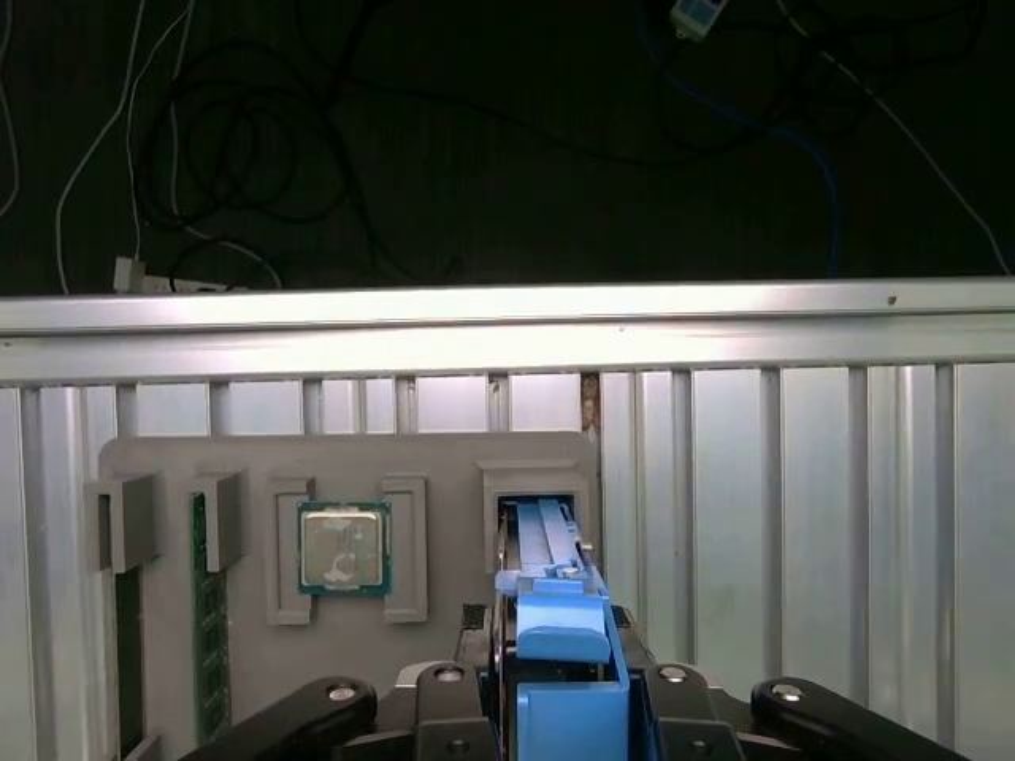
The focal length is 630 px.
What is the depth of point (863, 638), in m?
0.277
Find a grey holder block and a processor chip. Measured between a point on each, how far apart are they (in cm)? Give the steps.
Grey holder block: pixel (403, 492), depth ≈ 25.2 cm
Processor chip: pixel (343, 538), depth ≈ 24.6 cm
Difference in the image plane ≈ 2.9 cm
Depth difference = 25.2 - 24.6 = 0.6 cm
Distance = sqrt(difference in the image plane^2 + depth difference^2) = sqrt(2.9^2 + 0.6^2) = 3.0 cm
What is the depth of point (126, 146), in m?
1.069
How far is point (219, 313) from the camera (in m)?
0.264
